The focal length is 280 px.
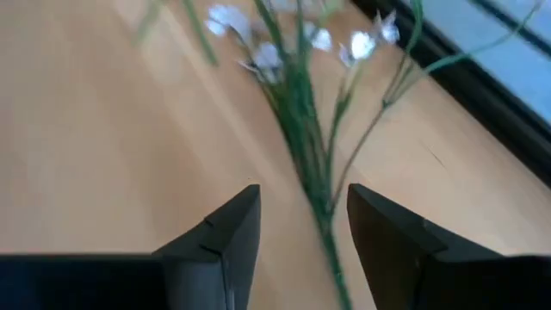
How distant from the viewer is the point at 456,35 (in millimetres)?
241

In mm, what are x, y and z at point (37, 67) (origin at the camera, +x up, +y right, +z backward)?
(78, -215, -250)

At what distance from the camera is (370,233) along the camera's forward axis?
8.5 cm

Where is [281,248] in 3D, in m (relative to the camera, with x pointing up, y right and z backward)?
(-0.063, 0.004, -0.187)

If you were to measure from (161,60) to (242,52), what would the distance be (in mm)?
72

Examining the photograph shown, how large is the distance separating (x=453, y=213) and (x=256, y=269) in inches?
5.47

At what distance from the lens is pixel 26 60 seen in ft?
0.833

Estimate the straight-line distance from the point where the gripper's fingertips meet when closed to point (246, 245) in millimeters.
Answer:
36

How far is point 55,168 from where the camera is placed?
0.703 feet

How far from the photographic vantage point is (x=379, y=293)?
81 mm

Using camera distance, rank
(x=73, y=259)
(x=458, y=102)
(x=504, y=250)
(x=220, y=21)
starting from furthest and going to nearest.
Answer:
(x=220, y=21) > (x=458, y=102) > (x=504, y=250) > (x=73, y=259)

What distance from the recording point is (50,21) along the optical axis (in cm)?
27.0

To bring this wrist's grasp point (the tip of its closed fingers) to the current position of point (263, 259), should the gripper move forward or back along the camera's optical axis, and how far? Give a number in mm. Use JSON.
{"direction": "forward", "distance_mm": 76}

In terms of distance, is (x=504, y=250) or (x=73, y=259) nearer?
(x=73, y=259)

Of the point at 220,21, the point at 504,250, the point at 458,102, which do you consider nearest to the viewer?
the point at 504,250

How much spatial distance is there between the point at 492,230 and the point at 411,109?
0.326 ft

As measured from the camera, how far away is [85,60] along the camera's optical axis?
251 millimetres

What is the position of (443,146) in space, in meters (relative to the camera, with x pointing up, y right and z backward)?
(0.005, 0.125, -0.206)

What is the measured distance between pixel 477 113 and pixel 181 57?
24.7cm

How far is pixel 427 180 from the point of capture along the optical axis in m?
0.198

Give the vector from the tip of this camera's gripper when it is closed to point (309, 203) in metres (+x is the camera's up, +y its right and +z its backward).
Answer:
(-0.016, 0.013, -0.087)

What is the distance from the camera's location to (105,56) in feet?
0.827

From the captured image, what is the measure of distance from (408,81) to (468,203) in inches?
4.02

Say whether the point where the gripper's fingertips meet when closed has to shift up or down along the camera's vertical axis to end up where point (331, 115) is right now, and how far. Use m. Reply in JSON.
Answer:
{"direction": "up", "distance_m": 0.049}

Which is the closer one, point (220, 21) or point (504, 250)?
point (504, 250)

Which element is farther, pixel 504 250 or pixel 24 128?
pixel 24 128

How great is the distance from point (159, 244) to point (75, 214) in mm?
69
